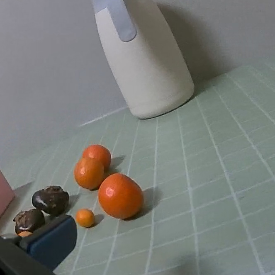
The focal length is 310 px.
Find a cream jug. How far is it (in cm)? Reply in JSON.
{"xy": [144, 51], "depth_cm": 50.9}
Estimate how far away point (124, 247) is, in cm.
25.7
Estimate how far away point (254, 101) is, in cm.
44.1
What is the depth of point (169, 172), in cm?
35.2
